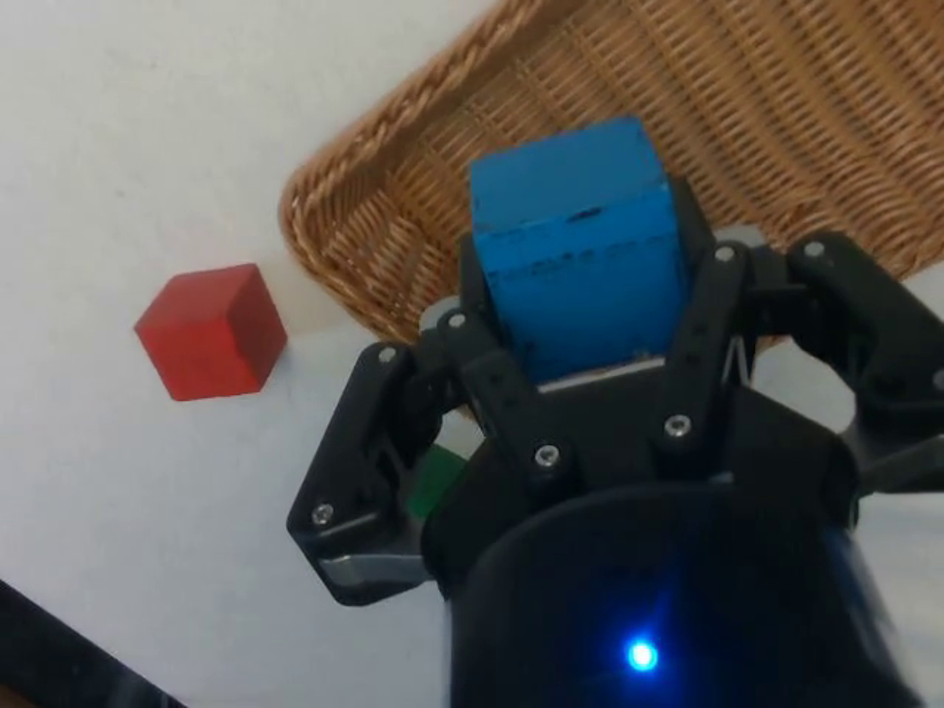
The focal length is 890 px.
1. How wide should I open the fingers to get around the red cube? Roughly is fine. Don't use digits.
Three inches
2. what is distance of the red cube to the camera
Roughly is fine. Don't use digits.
Seventeen inches
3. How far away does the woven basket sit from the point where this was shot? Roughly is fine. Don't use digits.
Fifteen inches
